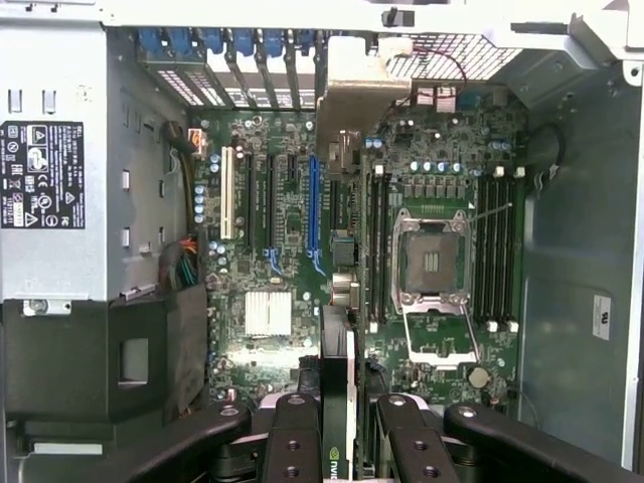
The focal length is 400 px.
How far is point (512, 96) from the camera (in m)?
0.367
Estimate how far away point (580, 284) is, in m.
0.302
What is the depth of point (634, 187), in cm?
24.2
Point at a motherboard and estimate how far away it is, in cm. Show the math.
Location: (441, 195)
Edges: (206, 251), (520, 251)
Size in pixels = 520 - 206 = 314 px
Actual size ≈ 30.5 cm
Depth = focal length × actual size / size in pixels = 400 × 30.5 / 314 = 38.9 cm
